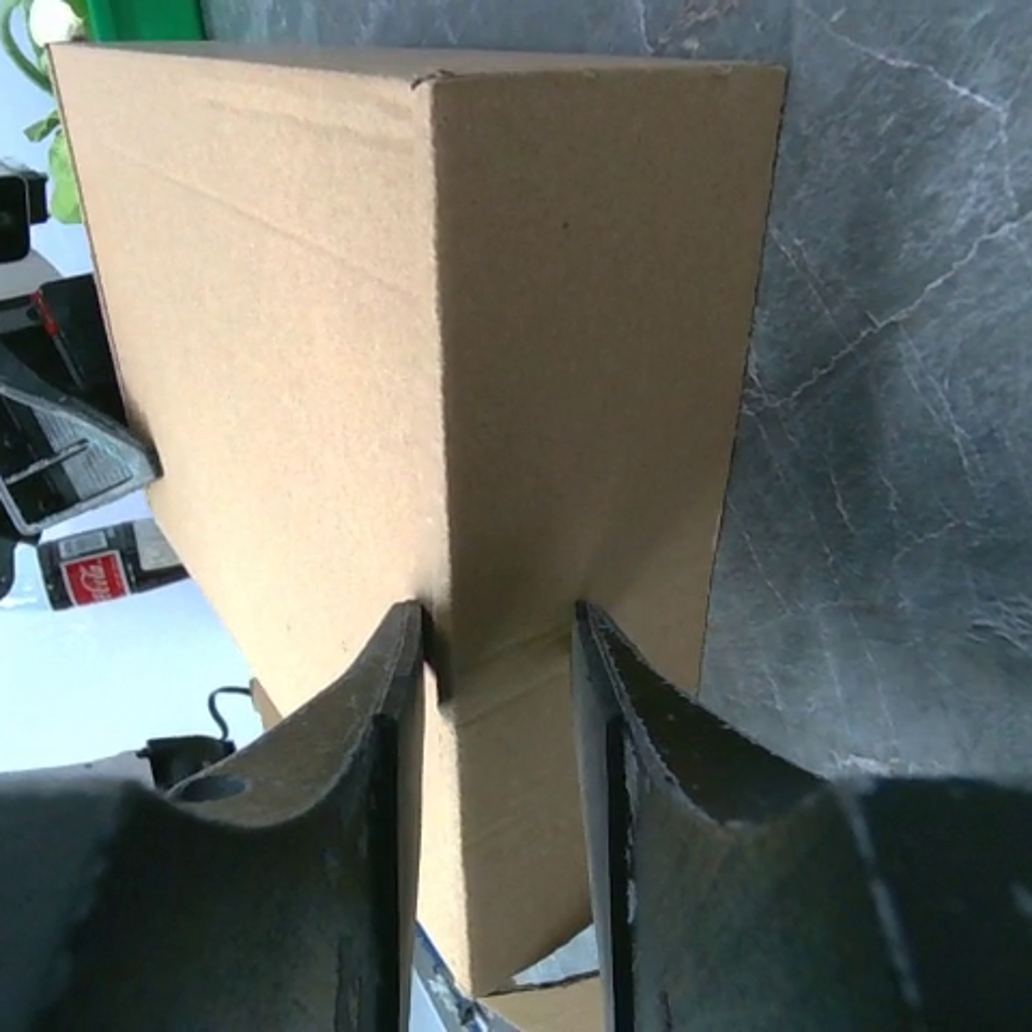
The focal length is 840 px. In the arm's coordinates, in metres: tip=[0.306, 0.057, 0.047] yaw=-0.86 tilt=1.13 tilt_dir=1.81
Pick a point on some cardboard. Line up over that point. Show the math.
Cardboard: at (431, 295)
Spot straight below the gripper: (659, 573)
Offset right in the image ~ 0.010 m, ignoring height (the point only appears left of the landing spot because of the viewpoint)
Offset up in the image ~ 0.061 m
Image right, in the arm's axes = (cos(yaw), sin(yaw)) = (cos(-0.86), sin(-0.86)) = (0.652, -0.758)
Image up, in the arm's axes = (-sin(yaw), cos(yaw)) = (0.758, 0.652)
Move = offset right * image right + offset up * image up = 0.010 * (0.652, -0.758) + 0.061 * (0.758, 0.652) = (0.053, 0.032) m
Target = tip + move = (0.306, 0.057) + (0.053, 0.032) = (0.359, 0.089) m
Distance to move = sqrt(0.053**2 + 0.032**2) = 0.062 m
Lined up already (within 0.02 m)? 0.062 >= 0.02, so no
